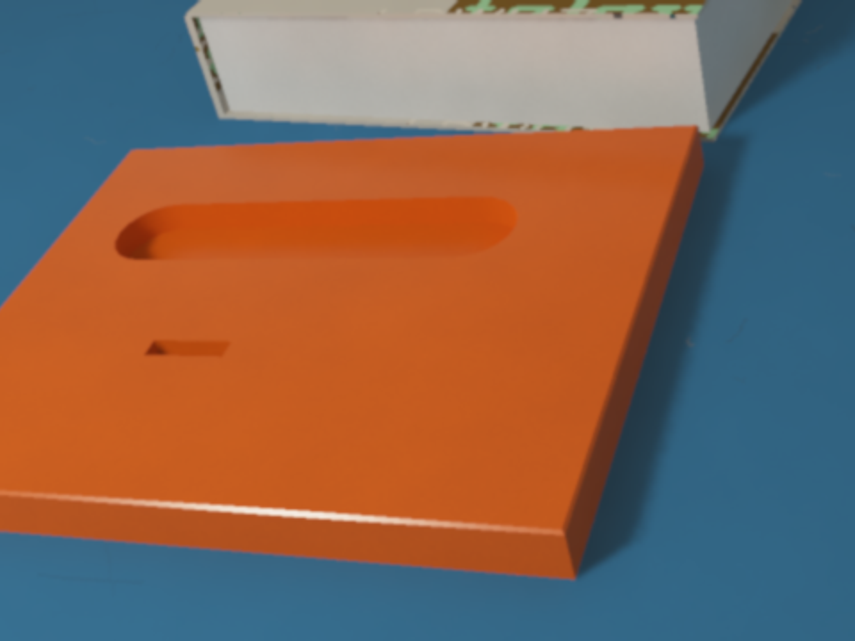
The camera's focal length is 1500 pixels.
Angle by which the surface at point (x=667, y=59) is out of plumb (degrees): 0
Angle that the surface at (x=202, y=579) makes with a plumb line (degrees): 90
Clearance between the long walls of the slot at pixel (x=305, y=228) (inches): 0.8
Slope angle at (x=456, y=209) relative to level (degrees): 90
